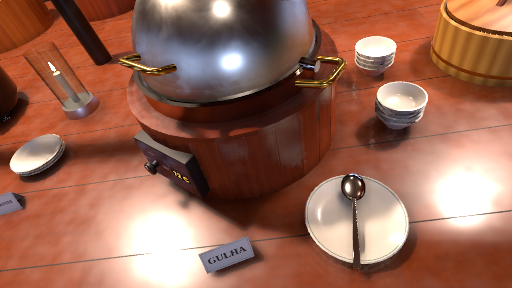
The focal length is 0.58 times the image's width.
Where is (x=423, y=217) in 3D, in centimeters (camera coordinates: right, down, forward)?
(33.8, 14.8, 61.2)

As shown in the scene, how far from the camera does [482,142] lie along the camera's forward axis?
71.2 centimetres

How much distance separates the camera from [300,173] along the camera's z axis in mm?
709

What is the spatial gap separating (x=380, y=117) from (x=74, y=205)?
80.9 cm

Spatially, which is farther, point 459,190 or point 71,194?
point 71,194

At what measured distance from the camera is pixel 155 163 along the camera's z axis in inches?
27.25

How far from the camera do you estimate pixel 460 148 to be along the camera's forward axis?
71.1 centimetres

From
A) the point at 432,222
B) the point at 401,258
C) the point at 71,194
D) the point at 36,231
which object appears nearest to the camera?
the point at 401,258

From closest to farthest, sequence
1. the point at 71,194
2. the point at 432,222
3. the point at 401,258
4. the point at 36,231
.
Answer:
the point at 401,258 < the point at 432,222 < the point at 36,231 < the point at 71,194

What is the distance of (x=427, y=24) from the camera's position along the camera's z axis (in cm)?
109.5

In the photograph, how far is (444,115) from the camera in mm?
788

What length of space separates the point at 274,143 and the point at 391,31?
790 millimetres

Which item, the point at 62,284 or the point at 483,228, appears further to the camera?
the point at 62,284

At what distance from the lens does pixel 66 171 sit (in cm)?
87.3

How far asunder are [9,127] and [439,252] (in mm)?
1341

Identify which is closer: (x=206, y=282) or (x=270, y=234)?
(x=206, y=282)

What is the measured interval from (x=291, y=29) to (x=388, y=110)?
336 mm

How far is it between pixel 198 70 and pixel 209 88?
3.7cm

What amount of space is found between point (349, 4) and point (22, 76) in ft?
4.773

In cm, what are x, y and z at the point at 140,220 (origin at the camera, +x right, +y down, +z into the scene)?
(-27.3, 18.1, 71.7)

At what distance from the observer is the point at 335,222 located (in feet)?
2.051

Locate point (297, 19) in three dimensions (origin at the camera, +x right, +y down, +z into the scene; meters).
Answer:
(0.077, -0.232, 0.566)

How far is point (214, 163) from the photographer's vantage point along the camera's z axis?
0.622 m
